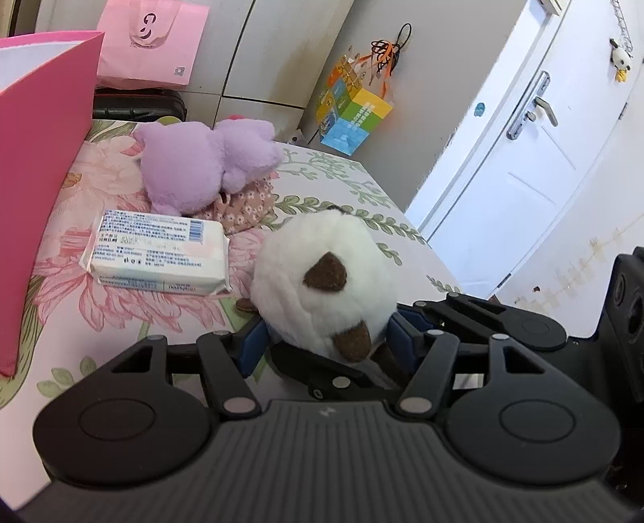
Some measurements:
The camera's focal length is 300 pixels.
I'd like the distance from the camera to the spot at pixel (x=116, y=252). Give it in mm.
Roughly 136 mm from the viewpoint.
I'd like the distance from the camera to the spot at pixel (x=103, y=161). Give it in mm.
Roughly 208 mm from the viewpoint.
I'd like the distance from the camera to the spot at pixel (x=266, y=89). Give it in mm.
Roughly 926 mm from the viewpoint.
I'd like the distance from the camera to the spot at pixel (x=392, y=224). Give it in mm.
Roughly 330 mm from the viewpoint.
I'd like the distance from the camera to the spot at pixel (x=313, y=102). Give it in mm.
Roughly 1028 mm from the viewpoint.
